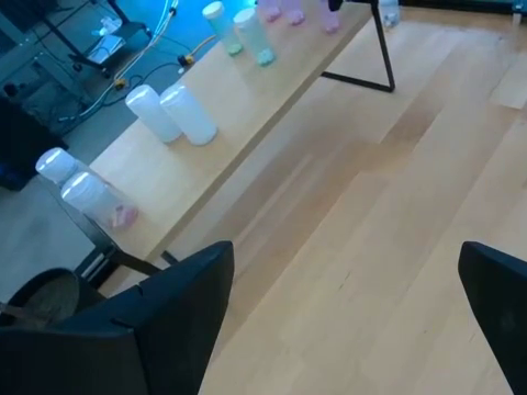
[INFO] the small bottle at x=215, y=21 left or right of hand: left
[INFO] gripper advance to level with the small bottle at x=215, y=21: 15.7 in
